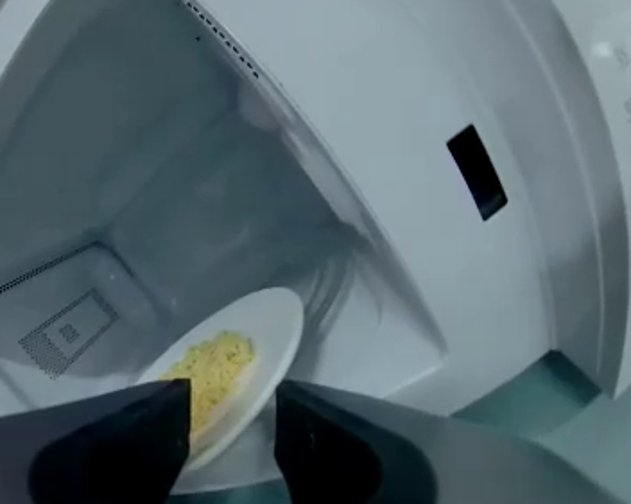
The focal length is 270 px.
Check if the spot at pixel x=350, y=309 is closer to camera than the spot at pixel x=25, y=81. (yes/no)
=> No.
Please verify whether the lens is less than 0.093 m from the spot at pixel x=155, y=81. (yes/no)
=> No.
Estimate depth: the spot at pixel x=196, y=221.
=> The spot at pixel x=196, y=221 is at a depth of 0.334 m.
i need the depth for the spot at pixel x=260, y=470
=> Seen from the camera, the spot at pixel x=260, y=470 lies at a depth of 0.113 m.
